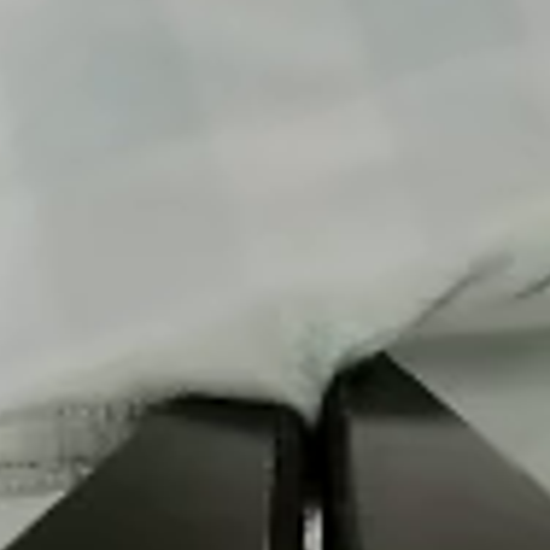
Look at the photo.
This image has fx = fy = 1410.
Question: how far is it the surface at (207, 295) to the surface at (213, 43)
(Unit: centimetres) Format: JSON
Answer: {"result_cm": 5.5}

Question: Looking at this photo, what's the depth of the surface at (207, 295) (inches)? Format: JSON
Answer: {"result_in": 11.7}

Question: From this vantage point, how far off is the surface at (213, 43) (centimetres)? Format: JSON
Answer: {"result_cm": 30.3}

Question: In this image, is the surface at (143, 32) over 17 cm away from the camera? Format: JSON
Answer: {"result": true}

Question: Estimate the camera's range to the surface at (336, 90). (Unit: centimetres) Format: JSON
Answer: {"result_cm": 30.6}

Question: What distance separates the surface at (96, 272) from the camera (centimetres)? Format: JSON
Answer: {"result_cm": 29.3}

